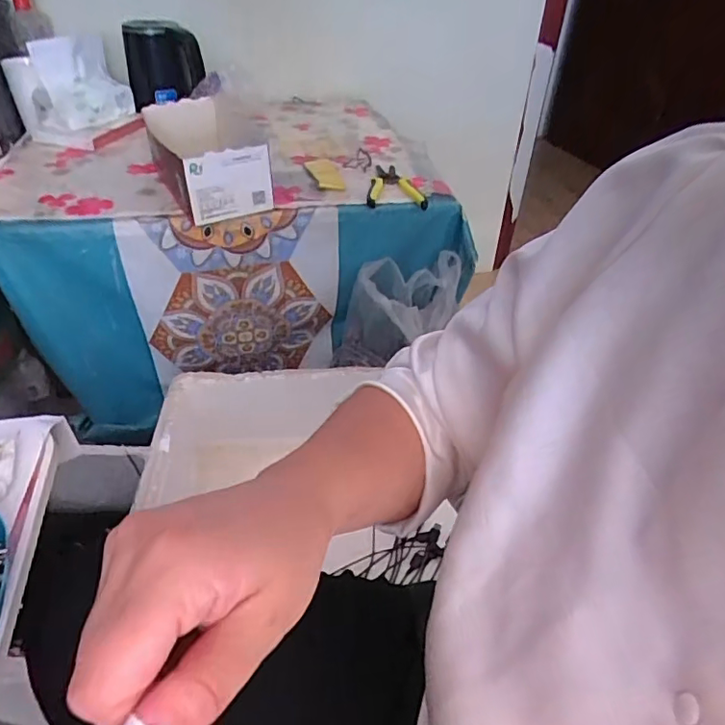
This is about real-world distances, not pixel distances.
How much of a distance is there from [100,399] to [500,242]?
1318 mm

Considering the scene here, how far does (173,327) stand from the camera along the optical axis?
89.4 centimetres

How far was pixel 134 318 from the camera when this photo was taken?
0.862 m

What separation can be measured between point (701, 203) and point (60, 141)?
102.6 cm

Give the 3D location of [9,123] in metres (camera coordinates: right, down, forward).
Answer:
(-0.607, -0.411, 0.947)

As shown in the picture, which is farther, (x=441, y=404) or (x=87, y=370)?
(x=87, y=370)

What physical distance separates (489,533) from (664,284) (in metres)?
0.146

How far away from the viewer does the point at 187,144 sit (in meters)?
1.009

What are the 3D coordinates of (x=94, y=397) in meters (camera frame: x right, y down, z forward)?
(-0.434, 0.057, 0.893)

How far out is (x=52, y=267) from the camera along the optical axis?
0.764 meters

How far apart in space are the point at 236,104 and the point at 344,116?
0.306 metres

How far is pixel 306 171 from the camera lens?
936 millimetres

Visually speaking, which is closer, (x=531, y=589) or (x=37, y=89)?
(x=531, y=589)

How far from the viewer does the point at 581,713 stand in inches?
8.63

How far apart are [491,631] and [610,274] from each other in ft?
0.584

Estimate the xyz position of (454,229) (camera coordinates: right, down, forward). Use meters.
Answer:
(0.151, -0.219, 0.905)

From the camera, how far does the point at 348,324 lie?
1.056 metres

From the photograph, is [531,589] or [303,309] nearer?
[531,589]

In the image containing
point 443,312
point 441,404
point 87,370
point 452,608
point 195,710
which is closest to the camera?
point 195,710

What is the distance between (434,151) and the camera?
1.339 meters

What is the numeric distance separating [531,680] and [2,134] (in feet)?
3.599

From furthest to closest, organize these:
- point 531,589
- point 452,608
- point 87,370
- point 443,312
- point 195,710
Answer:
1. point 443,312
2. point 87,370
3. point 452,608
4. point 531,589
5. point 195,710

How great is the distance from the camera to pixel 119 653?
0.163 meters
